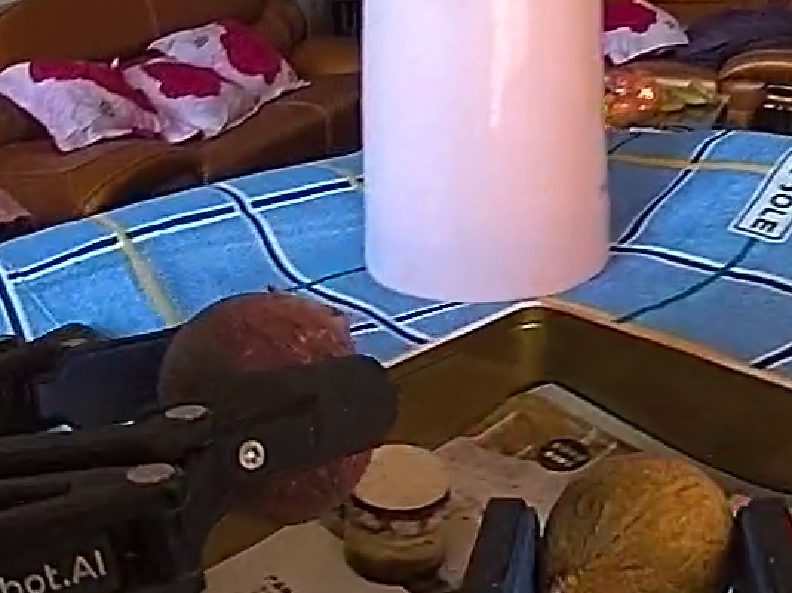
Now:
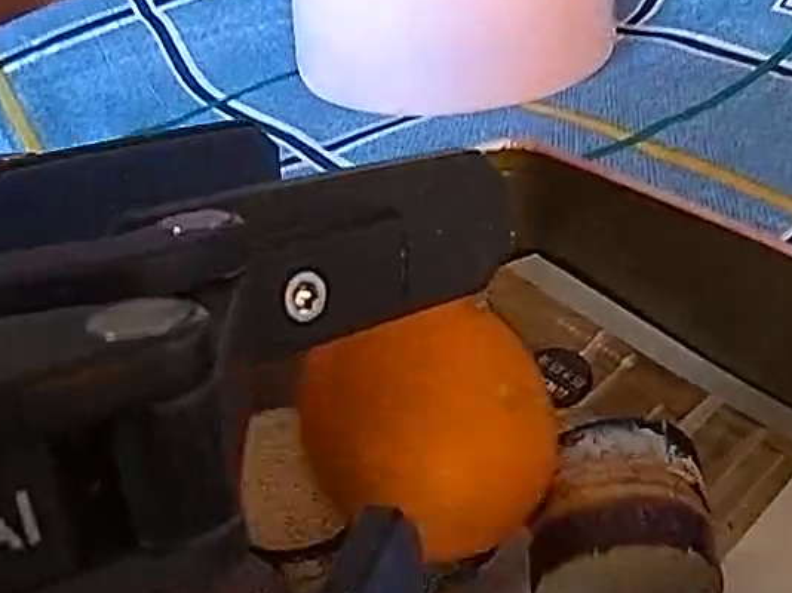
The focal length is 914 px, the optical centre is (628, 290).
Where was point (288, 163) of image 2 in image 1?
[360, 329]
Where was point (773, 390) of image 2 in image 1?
[711, 462]
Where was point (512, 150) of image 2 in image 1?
[539, 308]
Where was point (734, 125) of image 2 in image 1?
[693, 311]
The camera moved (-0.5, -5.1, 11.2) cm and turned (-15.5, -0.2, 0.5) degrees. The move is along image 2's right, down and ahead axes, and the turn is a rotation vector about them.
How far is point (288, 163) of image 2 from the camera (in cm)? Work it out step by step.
Match in image 1: (360, 329)
Lens distortion: too large to triangulate
Estimated depth ≈ 29.8 cm
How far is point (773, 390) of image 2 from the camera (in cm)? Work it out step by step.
Match in image 1: (711, 462)
Lens distortion: small
With the camera's turn undone = (711, 462) rotated by (15.5, 0.2, -0.5) degrees = (713, 212)
Disparity in y = 212 − 390 = -178 px
Pixels from centre = 212 − 290 = -78 px
Depth = (focal length × move down − pixels from centre × move ahead) / disparity = (914 × (-5.1) − (-78) × 11.2) / (-178) = (-4661.4 − (-873.6)) / (-178) = -3787.8 / (-178) = 21.3 cm
